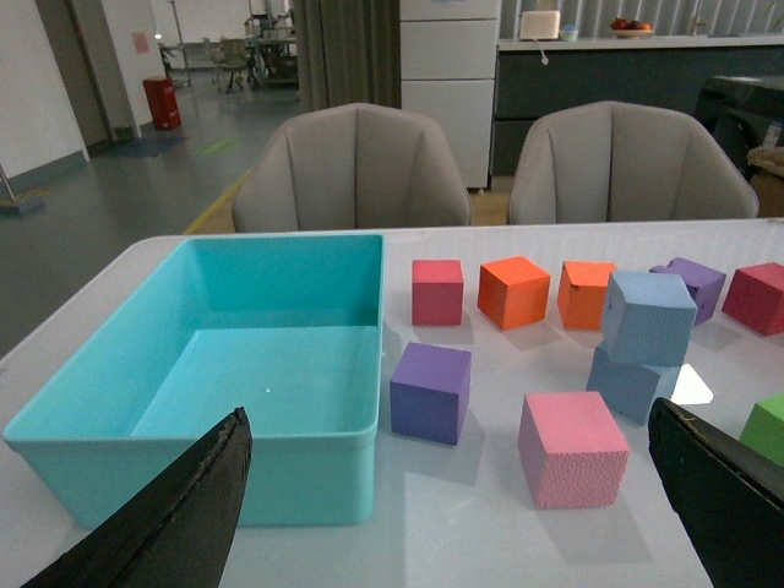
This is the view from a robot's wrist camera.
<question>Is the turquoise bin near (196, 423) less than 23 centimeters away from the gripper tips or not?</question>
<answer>no</answer>
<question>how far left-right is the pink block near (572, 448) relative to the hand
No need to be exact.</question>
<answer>12 centimeters right</answer>
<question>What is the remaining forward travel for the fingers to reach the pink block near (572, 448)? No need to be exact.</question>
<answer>around 16 centimeters</answer>
